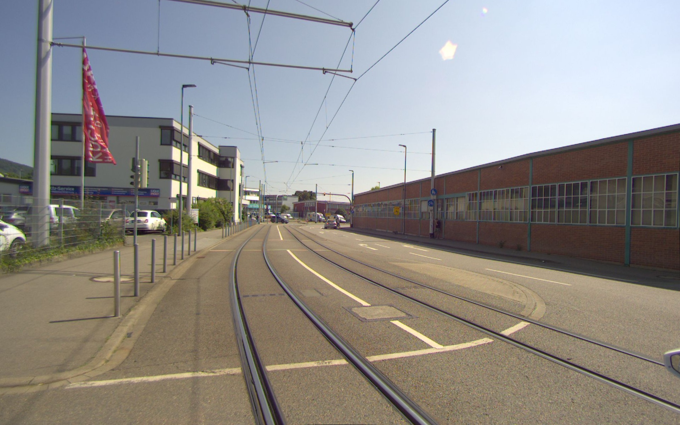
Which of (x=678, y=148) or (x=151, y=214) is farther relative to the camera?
(x=151, y=214)

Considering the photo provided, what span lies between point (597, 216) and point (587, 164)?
2383 mm

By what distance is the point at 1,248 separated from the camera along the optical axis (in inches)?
300

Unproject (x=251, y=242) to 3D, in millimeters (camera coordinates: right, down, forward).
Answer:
(-4809, 1371, 18421)

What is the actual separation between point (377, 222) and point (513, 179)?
91.5 feet

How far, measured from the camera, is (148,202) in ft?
123

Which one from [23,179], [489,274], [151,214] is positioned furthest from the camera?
[23,179]

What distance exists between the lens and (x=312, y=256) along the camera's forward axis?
12.6 metres

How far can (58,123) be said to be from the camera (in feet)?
120

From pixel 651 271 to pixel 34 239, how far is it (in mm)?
19537

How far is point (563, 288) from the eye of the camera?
8.21 metres

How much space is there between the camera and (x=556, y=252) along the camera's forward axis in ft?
57.7

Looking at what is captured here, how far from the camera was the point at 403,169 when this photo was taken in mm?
37251

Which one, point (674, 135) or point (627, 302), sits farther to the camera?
point (674, 135)

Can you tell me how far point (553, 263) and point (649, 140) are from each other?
5.97 meters

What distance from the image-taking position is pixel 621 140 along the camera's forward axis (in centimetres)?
1483

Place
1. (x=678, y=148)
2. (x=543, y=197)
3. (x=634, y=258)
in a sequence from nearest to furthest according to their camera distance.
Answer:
(x=678, y=148)
(x=634, y=258)
(x=543, y=197)

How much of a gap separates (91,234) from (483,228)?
70.3 ft

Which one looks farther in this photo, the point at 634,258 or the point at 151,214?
the point at 151,214

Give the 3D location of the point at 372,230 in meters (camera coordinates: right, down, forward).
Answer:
(3.53, 1.71, 41.19)

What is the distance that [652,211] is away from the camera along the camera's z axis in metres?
13.9

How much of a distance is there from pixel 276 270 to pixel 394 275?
3.16m

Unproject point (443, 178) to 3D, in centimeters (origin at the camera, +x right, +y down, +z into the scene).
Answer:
(844, -295, 2905)
